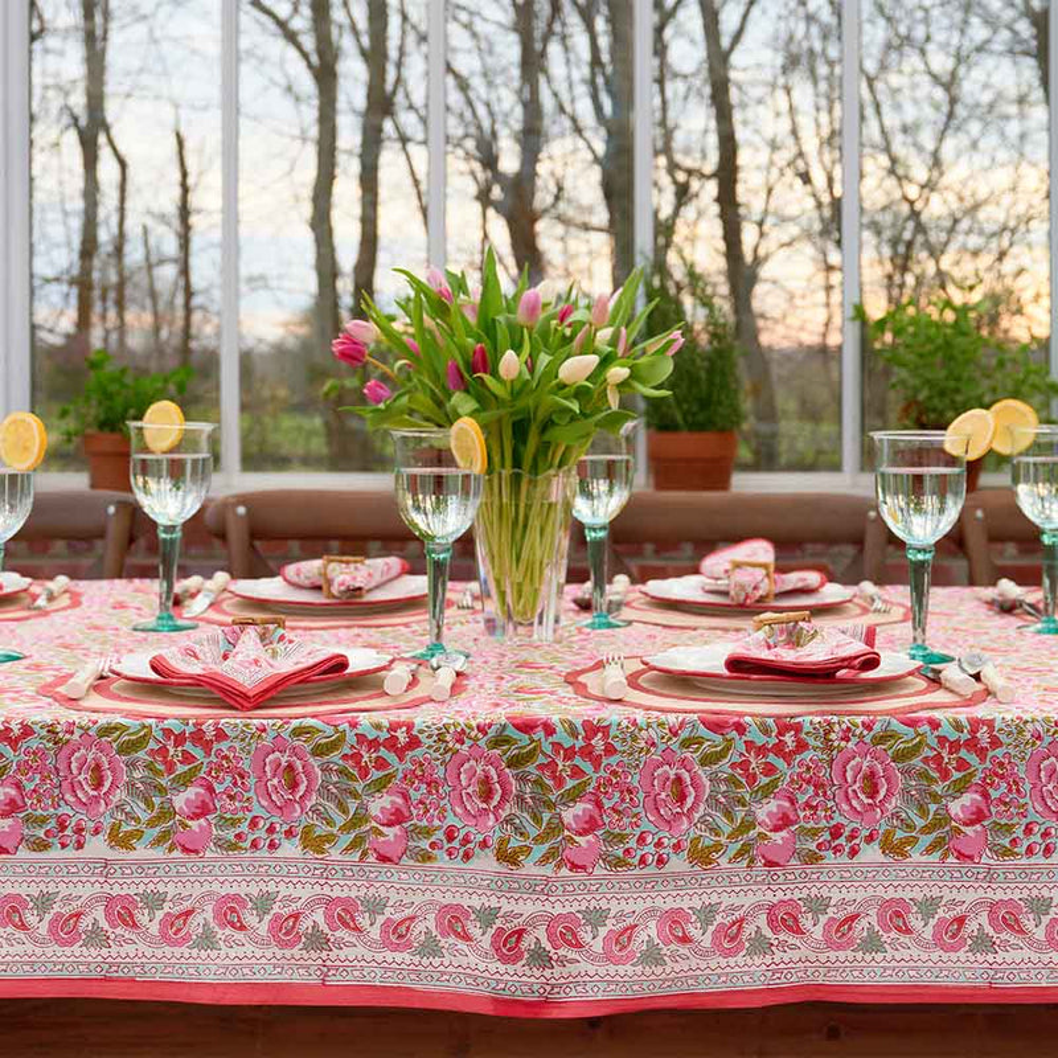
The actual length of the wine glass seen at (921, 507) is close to 0.24m.
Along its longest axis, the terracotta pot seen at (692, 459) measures 0.18m.
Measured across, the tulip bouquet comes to 0.35m.
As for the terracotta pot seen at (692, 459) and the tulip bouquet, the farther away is the terracotta pot.
